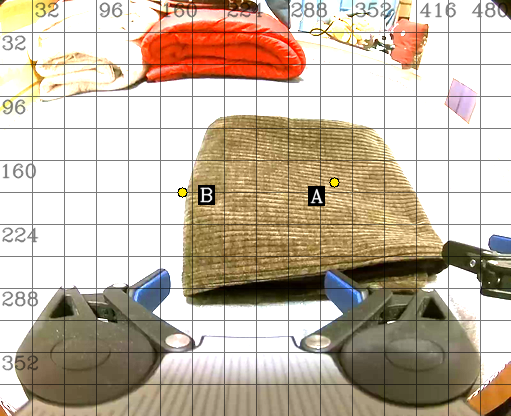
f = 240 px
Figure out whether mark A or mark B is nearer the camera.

mark A

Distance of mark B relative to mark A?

approximately 220 mm

